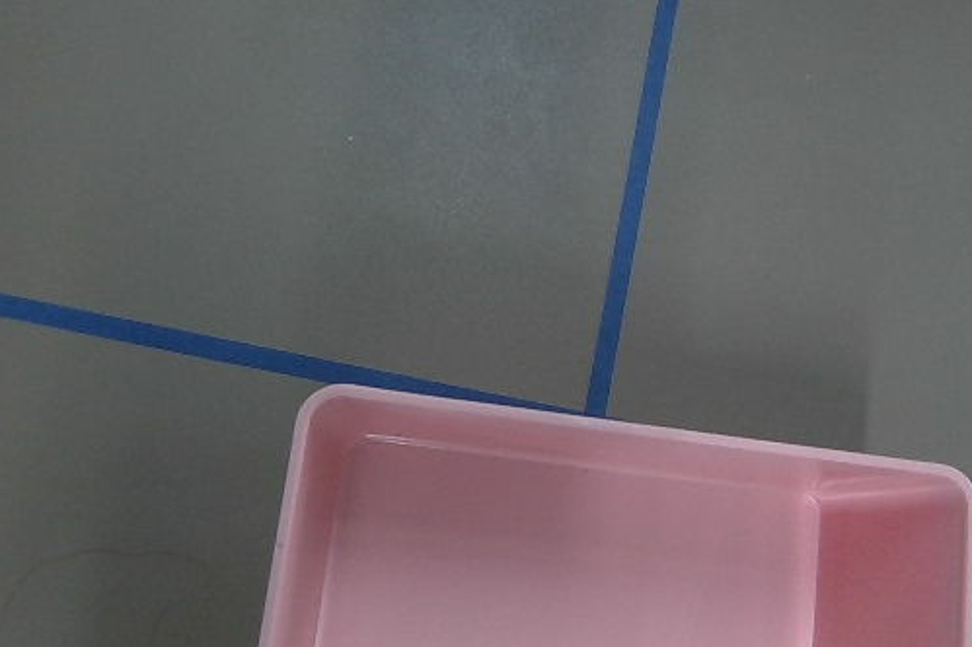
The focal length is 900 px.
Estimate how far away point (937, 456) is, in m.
0.436
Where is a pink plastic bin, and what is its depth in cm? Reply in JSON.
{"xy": [538, 616], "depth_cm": 39.9}
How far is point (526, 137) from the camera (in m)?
0.434
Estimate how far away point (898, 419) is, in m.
0.436
